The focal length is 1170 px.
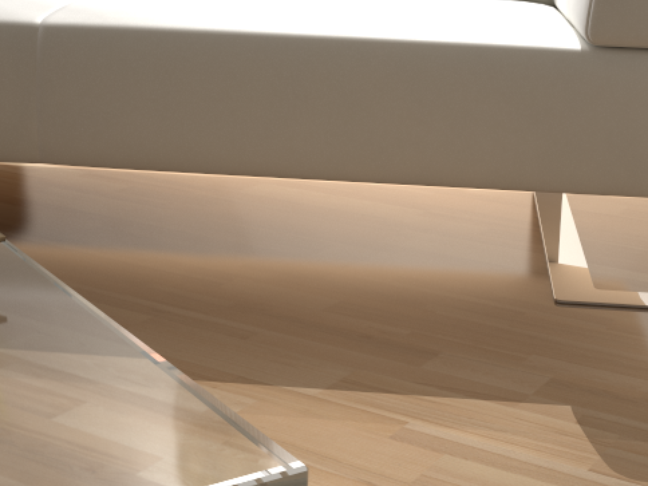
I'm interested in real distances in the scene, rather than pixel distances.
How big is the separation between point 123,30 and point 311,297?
45cm

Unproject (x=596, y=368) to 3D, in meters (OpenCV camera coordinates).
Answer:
(0.33, 0.15, 1.41)

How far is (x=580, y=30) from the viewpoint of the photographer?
4.74 ft

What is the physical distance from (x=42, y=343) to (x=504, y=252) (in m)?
1.23

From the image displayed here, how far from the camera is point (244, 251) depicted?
186 cm

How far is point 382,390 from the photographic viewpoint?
134 centimetres

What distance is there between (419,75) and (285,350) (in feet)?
1.23

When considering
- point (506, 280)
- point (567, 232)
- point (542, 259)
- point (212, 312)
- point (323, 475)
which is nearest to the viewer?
point (323, 475)

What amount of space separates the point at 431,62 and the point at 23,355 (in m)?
0.83

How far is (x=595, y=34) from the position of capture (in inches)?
55.2

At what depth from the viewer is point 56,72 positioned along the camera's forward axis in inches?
59.1

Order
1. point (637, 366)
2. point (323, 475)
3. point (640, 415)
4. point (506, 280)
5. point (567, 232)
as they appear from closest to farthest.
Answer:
point (323, 475), point (640, 415), point (637, 366), point (506, 280), point (567, 232)

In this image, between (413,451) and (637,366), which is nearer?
(413,451)

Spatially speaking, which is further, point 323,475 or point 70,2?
point 70,2

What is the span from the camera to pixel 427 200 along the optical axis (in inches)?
87.5

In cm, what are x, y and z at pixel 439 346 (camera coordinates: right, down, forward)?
(14, 13, 147)

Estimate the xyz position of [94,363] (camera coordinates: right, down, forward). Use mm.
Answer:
(-137, 71, 720)

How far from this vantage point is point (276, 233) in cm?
197

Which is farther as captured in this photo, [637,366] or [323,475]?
[637,366]

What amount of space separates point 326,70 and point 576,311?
488mm

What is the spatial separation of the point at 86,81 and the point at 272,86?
24 centimetres

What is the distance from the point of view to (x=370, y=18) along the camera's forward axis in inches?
59.8

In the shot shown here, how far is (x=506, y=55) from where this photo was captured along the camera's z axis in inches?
56.1
